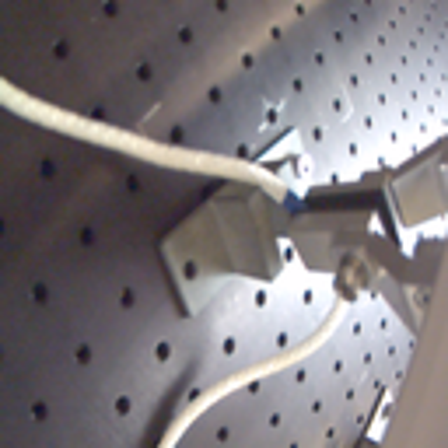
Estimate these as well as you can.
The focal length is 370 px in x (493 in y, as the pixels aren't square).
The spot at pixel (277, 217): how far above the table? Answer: 2.0 cm
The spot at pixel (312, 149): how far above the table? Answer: 0.0 cm
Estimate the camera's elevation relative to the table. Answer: 13.9 cm
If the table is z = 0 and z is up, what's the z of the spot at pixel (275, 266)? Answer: 2.8 cm
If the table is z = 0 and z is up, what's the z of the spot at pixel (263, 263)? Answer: 2.6 cm
